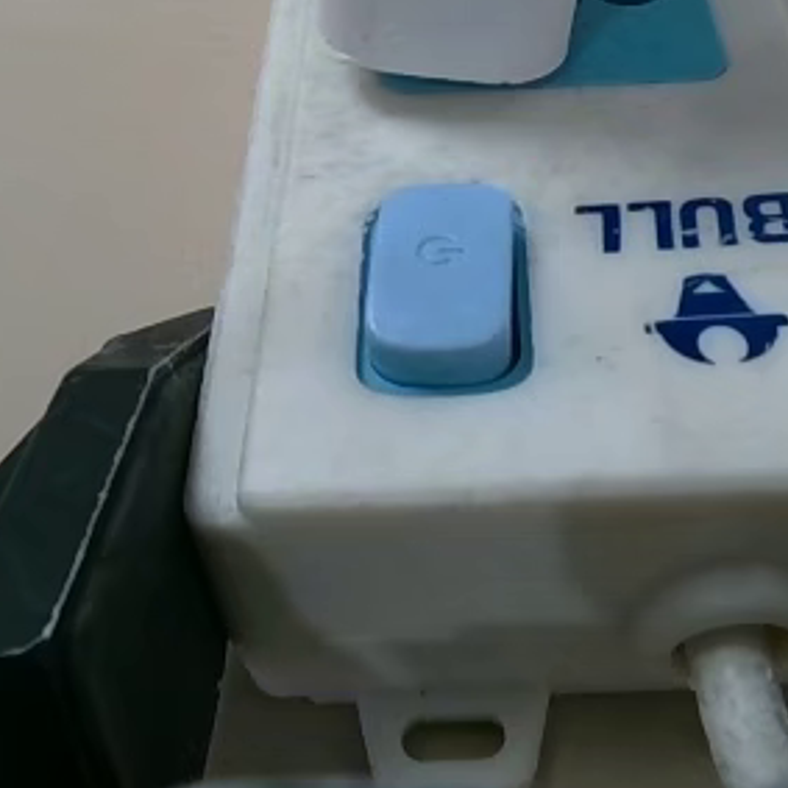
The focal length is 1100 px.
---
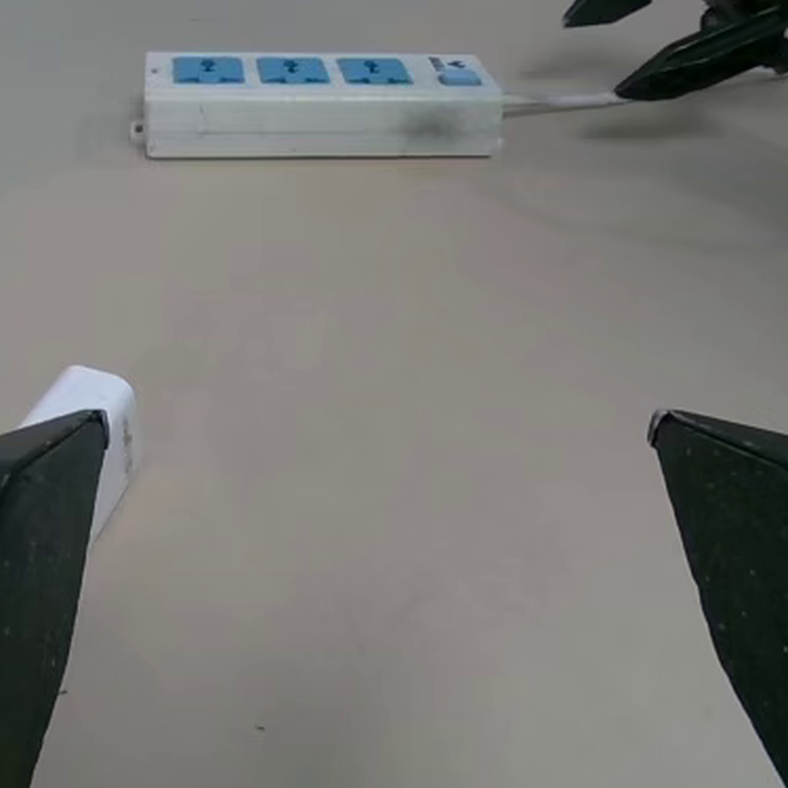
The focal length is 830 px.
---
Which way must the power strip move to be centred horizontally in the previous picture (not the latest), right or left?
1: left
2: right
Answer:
1
